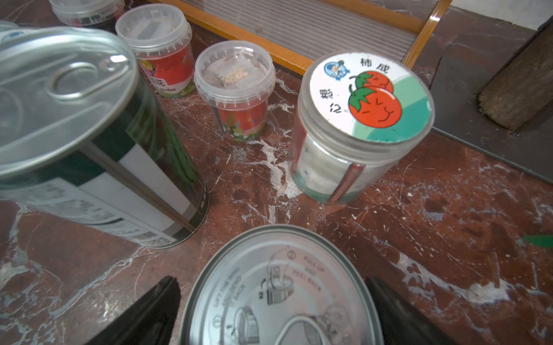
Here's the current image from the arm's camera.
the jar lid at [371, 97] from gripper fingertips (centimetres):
11.8
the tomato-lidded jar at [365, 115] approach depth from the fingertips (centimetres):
5.6
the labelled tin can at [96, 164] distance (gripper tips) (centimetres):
8.8
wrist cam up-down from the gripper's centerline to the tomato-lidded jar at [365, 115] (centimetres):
6.5 up
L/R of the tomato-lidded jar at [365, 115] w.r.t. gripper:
right
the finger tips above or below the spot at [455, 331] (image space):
above
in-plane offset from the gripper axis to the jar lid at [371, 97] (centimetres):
6.3 right, then 7.3 up
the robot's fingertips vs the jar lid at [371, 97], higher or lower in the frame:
lower
